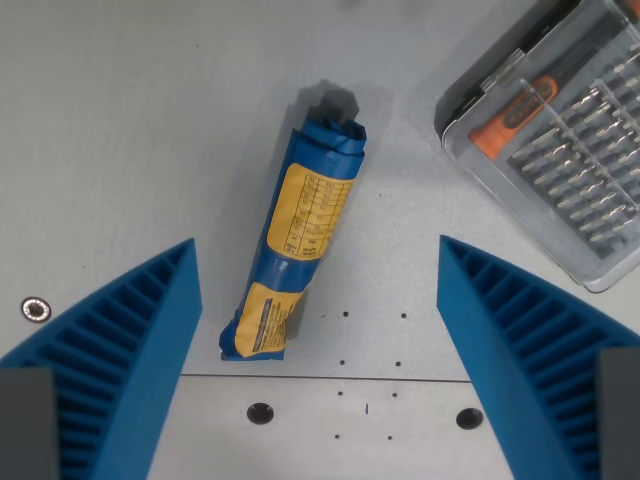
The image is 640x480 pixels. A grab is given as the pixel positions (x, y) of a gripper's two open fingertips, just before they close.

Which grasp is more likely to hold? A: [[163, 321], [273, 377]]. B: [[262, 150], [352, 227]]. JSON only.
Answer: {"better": "B", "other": "slips"}

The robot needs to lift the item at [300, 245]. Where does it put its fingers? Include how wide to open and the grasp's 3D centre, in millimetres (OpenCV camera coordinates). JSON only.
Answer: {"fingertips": [[242, 226], [338, 254]], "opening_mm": 57, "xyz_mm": [-18, -3, 342]}

